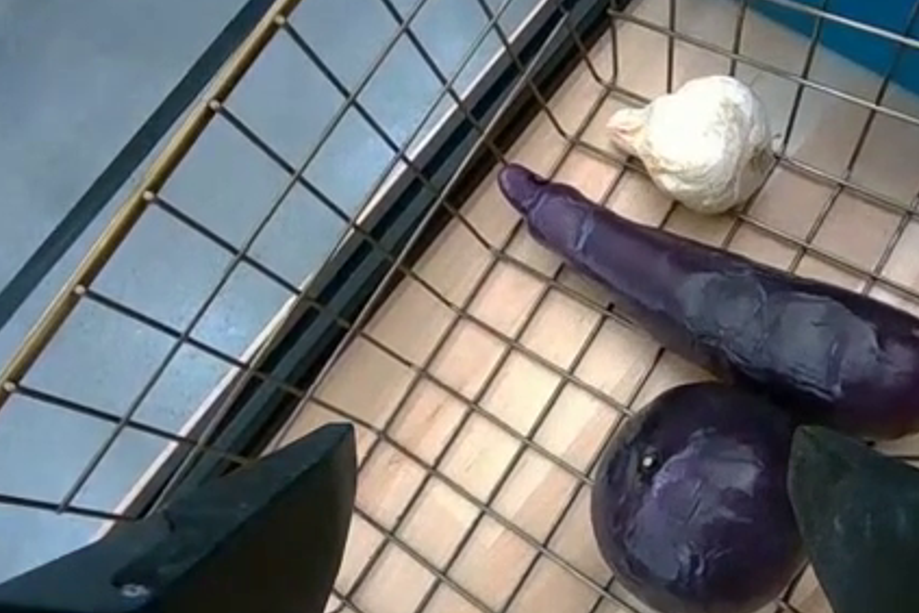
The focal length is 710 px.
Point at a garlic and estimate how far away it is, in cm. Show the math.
Position in the image: (705, 140)
Edges: (645, 172), (765, 120)
Size in the image = sqrt((765 - 645)^2 + (172 - 120)^2) = 131 px
Physical size: about 4.3 cm
Depth = focal length * physical size / size in the image = 710 * 4.3 / 131 = 23.3 cm
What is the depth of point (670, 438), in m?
0.20
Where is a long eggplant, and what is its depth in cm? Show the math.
Position in the image: (750, 311)
Edges: (698, 361), (738, 255)
Size in the image = sqrt((738 - 698)^2 + (361 - 255)^2) = 113 px
Physical size: about 3.6 cm
Depth = focal length * physical size / size in the image = 710 * 3.6 / 113 = 22.6 cm
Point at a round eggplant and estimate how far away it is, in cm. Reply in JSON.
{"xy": [696, 501], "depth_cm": 18.4}
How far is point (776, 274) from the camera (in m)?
0.22
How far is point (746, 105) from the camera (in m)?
0.23
